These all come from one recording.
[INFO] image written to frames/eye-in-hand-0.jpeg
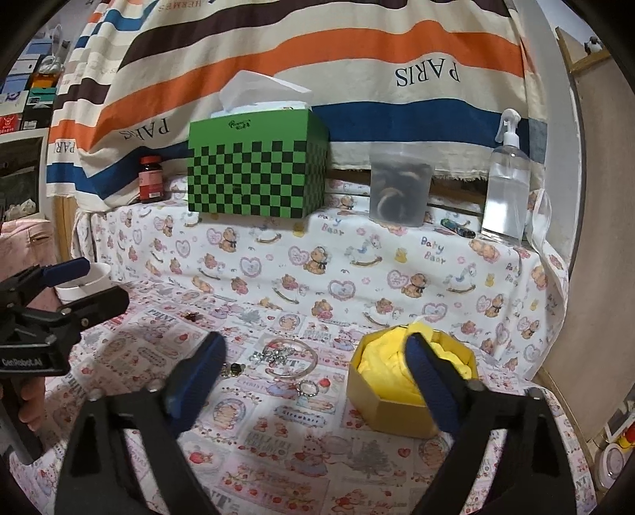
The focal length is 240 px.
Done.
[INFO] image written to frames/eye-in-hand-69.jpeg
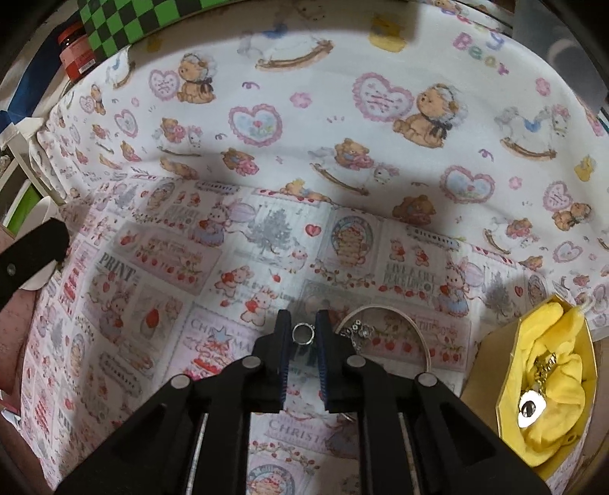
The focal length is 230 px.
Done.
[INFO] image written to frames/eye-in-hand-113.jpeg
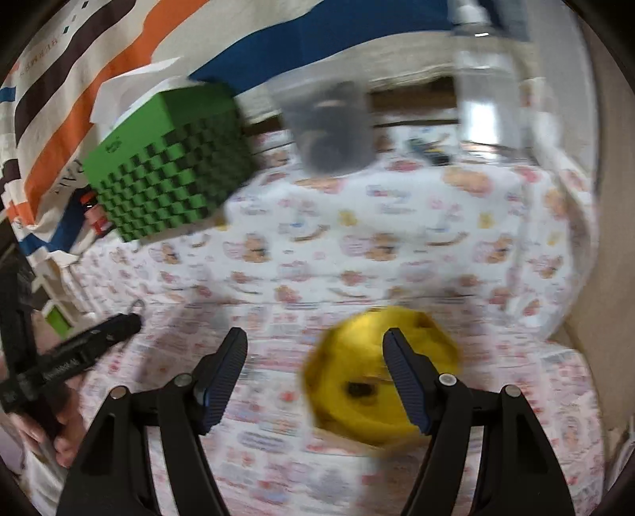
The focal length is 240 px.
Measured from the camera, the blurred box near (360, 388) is 7 in away.
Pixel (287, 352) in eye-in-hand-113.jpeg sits 10 in from the camera.
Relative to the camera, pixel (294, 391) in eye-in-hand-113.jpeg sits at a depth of 8 in.
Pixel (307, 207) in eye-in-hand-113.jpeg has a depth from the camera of 8 in.
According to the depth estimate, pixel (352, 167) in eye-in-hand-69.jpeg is 5 in from the camera.
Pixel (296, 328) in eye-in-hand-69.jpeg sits 5 in from the camera.
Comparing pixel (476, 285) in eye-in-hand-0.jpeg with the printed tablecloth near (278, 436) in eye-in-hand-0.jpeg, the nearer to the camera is the printed tablecloth near (278, 436) in eye-in-hand-0.jpeg.
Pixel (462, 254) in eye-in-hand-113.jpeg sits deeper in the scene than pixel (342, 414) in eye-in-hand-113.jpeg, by 2 in.
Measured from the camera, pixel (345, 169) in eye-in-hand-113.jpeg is 8 in away.
